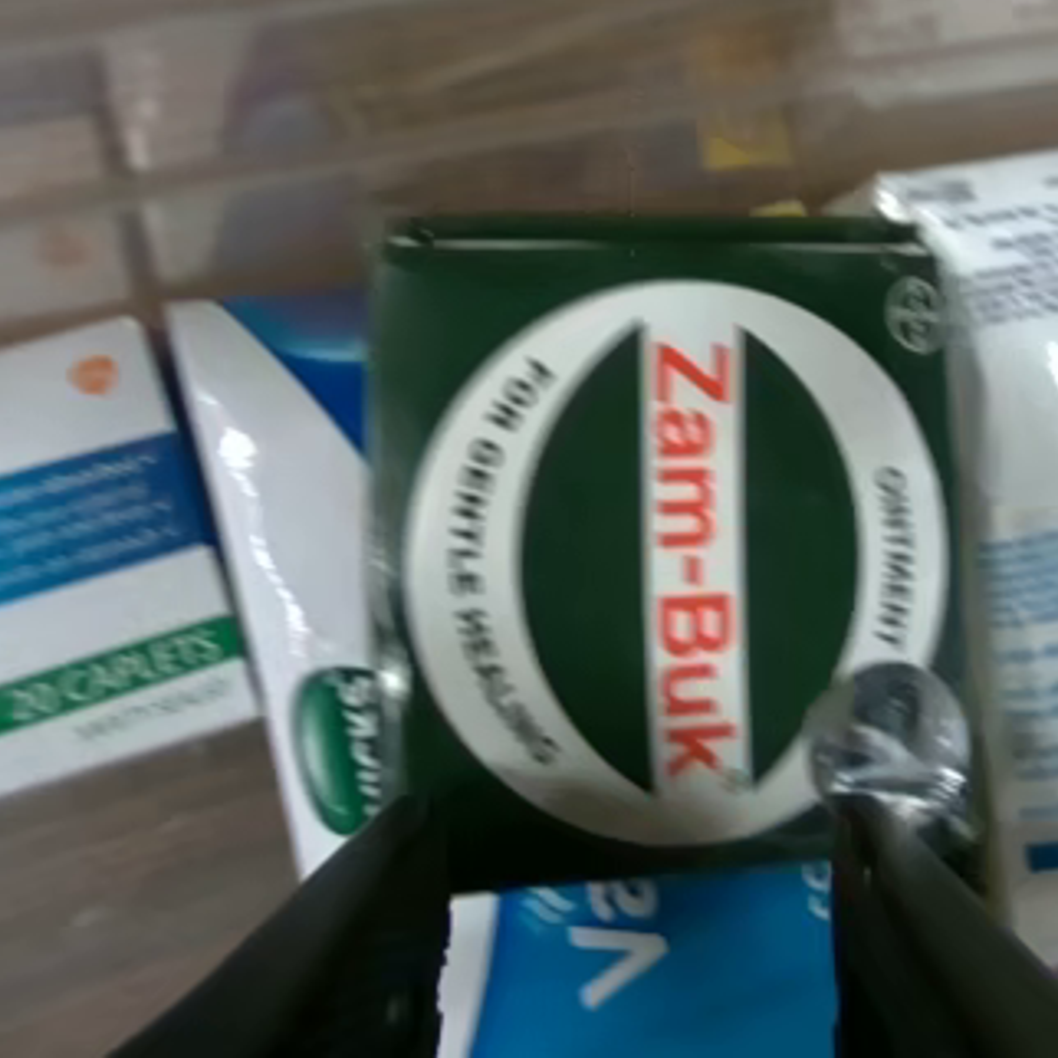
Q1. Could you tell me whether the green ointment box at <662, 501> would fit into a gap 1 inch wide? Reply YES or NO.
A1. NO

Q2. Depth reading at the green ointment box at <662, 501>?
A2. 4.1 inches

